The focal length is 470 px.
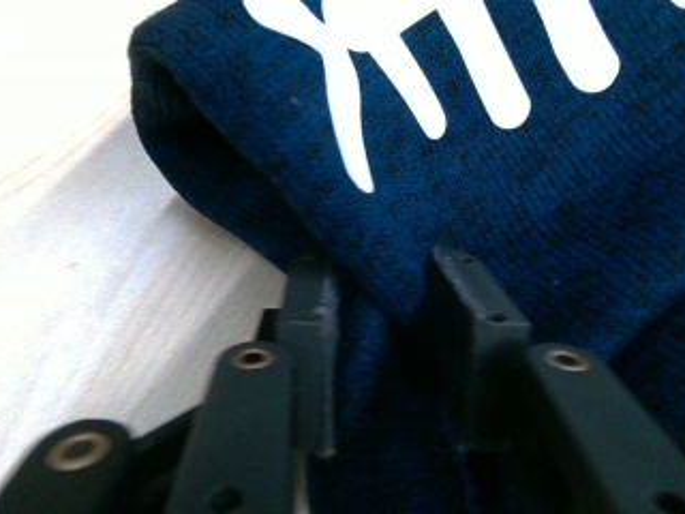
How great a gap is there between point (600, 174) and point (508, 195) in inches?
1.00

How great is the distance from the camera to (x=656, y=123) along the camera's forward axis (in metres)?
0.116

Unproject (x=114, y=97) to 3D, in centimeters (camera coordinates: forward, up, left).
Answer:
(12.0, 4.2, 5.9)

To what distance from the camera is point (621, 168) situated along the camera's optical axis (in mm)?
112

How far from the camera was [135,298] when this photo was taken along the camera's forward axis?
107 mm

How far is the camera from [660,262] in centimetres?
9.7

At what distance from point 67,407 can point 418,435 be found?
0.073 meters

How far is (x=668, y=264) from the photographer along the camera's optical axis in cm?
9.7

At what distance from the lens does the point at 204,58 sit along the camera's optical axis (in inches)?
3.17

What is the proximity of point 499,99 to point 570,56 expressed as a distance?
0.083 feet

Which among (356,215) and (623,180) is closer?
(356,215)

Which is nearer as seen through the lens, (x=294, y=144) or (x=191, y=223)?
(x=294, y=144)

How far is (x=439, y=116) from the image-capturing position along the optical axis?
0.362ft

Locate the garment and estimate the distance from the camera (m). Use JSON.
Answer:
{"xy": [551, 161], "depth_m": 0.110}

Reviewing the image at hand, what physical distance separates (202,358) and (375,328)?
4.2cm

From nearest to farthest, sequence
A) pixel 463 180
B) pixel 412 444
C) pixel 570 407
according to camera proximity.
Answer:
pixel 570 407 → pixel 412 444 → pixel 463 180

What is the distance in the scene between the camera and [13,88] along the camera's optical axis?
0.379 ft

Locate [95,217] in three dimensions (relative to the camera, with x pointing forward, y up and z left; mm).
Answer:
(110, 9, 59)
